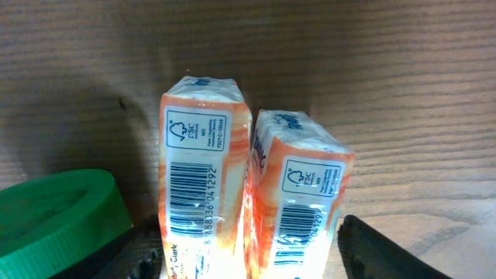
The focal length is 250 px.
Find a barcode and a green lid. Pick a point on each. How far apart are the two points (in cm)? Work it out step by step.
Barcode: pixel (297, 232), depth ≈ 7.9 cm
Green lid: pixel (64, 215), depth ≈ 9.0 cm
Offset in the image plane ≈ 8.2 cm
Depth offset = 9.0 − 7.9 = 1.1 cm
Straight-line distance = √(offset in the image plane² + depth offset²) = √(8.2² + 1.1²) = 8.3 cm
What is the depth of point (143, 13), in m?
0.106
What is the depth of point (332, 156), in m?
0.072
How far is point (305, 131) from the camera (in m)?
0.088
